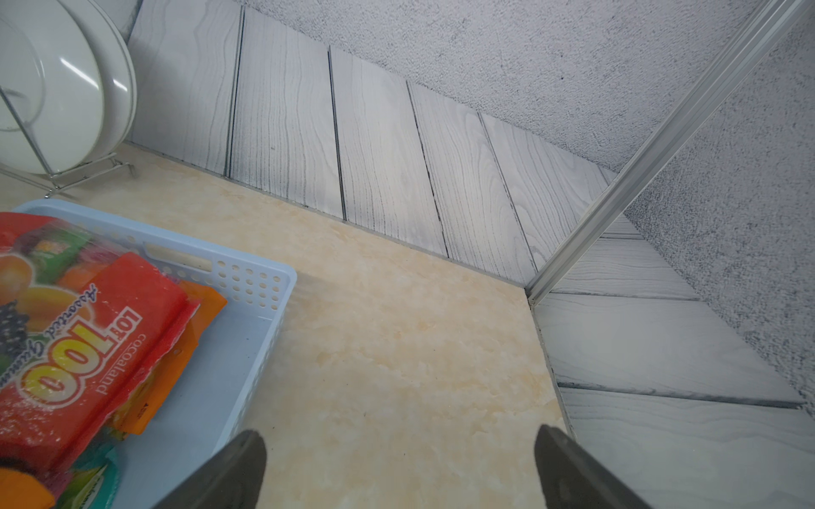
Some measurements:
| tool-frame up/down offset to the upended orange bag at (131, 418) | 12 cm down. |
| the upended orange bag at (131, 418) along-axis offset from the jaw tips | 9 cm. |
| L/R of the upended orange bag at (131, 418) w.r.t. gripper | Left. |
